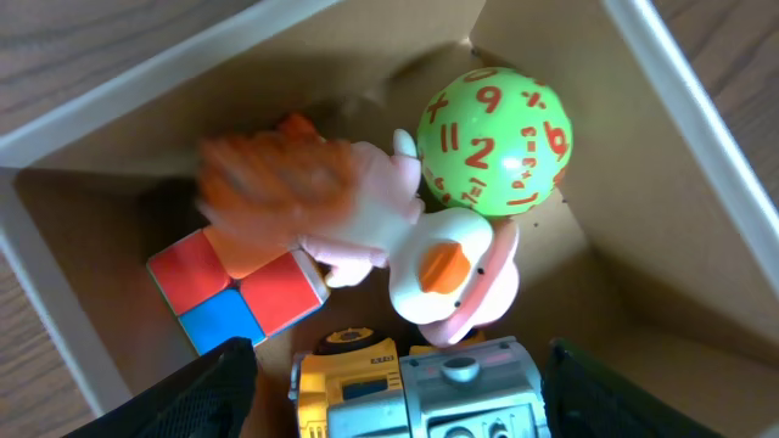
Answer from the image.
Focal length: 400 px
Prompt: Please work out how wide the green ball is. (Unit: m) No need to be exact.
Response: 0.06 m.

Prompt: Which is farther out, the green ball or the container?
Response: The container.

